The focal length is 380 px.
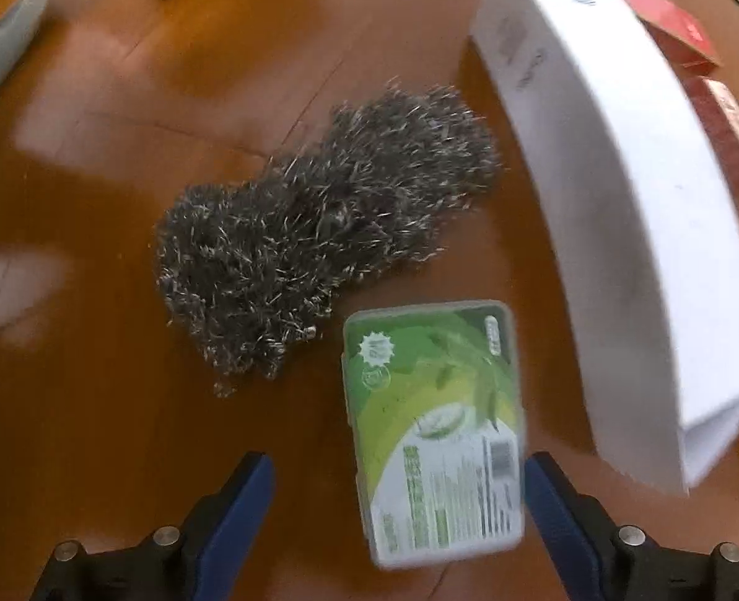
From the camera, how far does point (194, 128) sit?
0.121 metres

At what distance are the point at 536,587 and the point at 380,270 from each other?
13.0 centimetres

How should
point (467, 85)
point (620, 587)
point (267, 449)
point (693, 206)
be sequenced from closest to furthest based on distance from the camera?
point (620, 587), point (693, 206), point (267, 449), point (467, 85)

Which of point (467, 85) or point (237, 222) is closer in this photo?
point (237, 222)

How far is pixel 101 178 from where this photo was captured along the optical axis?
0.386 feet

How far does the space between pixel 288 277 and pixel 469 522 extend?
3.28 inches

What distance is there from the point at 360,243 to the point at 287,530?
91mm

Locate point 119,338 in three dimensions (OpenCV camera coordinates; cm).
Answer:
(-8.4, 0.9, 10.8)

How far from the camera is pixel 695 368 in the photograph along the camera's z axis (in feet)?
0.220

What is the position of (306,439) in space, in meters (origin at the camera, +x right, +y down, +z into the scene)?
(-0.019, 0.041, 0.107)

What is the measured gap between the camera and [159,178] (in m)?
0.118

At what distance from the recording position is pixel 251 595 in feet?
0.319

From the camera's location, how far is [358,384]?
91 mm

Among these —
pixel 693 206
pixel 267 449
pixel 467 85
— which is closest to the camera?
pixel 693 206

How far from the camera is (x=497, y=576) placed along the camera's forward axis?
0.103 metres

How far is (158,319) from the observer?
0.360 feet

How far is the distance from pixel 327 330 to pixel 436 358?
0.119ft

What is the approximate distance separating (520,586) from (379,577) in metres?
0.054

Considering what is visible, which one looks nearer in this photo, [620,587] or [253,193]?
[620,587]

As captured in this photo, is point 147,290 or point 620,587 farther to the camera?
point 147,290

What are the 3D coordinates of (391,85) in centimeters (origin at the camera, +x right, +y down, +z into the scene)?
(0.7, -8.1, 12.6)

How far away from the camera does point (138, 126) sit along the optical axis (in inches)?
4.79

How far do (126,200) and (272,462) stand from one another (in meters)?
0.107
